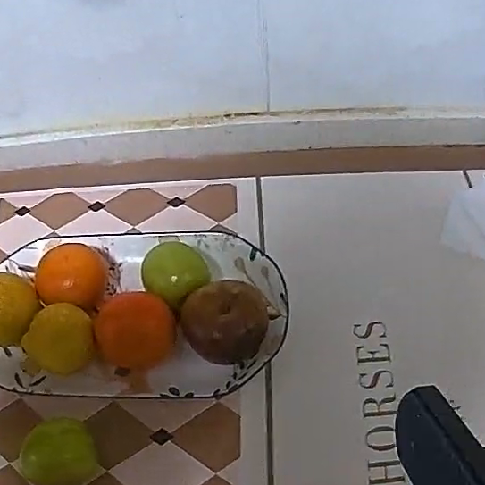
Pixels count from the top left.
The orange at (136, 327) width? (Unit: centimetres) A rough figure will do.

6 centimetres wide.

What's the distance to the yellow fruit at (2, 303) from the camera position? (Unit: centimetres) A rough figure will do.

It's roughly 42 centimetres from the lens.

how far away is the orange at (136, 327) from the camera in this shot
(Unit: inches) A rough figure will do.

About 16 inches from the camera.

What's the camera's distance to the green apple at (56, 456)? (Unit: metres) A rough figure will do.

About 0.36 metres.

